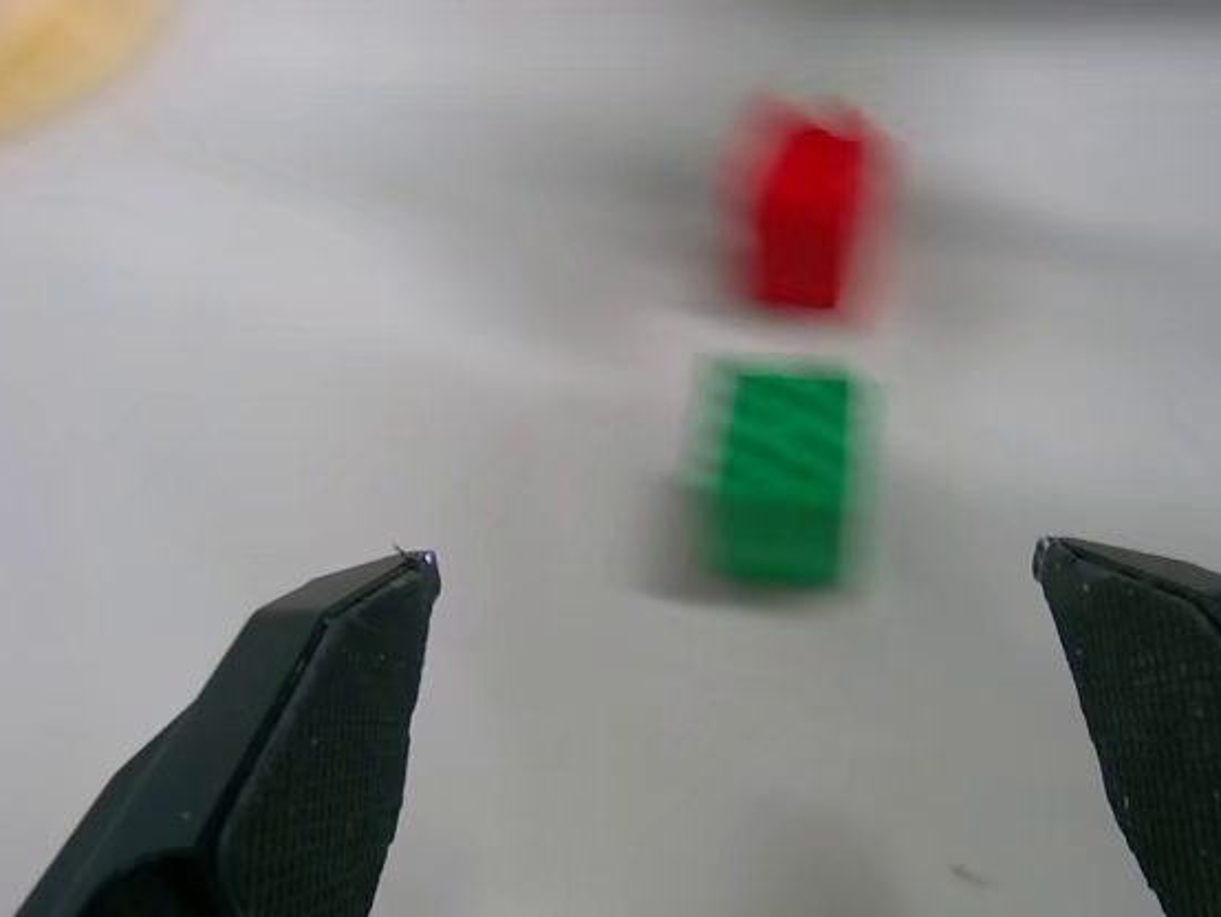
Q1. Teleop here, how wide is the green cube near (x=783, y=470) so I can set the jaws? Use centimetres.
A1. about 2.7 cm

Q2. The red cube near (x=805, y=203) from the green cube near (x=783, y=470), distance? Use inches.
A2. about 2.8 in

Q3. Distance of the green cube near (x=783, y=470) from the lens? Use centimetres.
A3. about 16.0 cm

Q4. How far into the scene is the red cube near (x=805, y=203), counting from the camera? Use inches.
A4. about 7.6 in

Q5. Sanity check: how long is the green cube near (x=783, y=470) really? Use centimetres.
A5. about 4.4 cm

